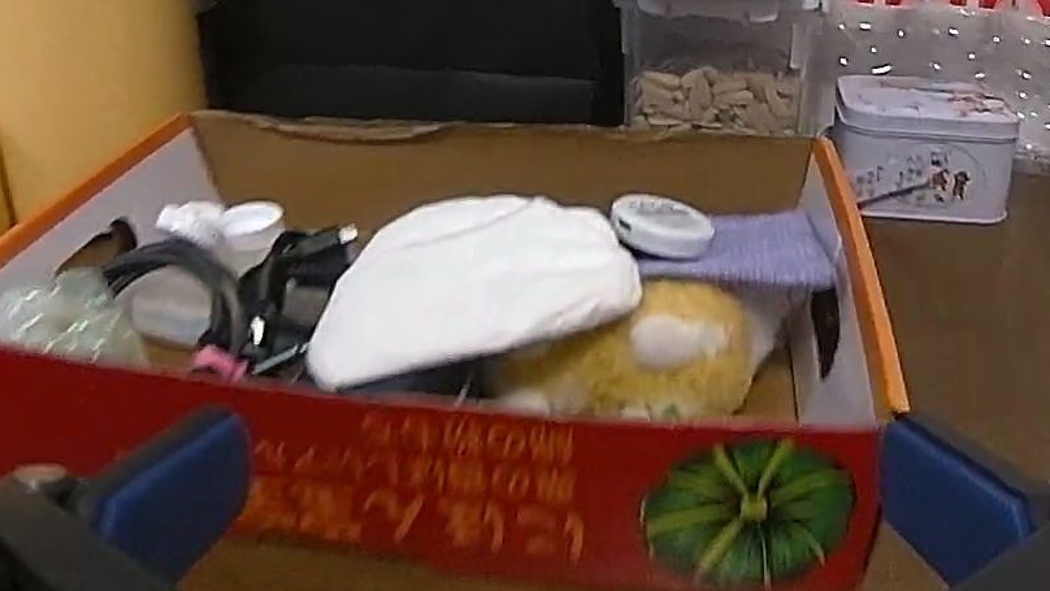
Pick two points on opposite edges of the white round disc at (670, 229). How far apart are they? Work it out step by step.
True span: about 3.9 cm
Edge pixels: (609, 217), (712, 238)
Span in pixels = sqrt((712 - 609)^2 + (238 - 217)^2) = 105 px
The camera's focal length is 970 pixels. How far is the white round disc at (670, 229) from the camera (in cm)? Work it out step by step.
Distance from the camera = focal length * true span / span in pixels = 970 * 3.9 / 105 = 36.0 cm
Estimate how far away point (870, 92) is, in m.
0.541
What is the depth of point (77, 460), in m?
0.285
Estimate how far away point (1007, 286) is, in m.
0.450
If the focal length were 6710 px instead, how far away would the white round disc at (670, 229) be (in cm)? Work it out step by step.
Distance from the camera = focal length * true span / span in pixels = 6710 * 3.9 / 105 = 249.2 cm
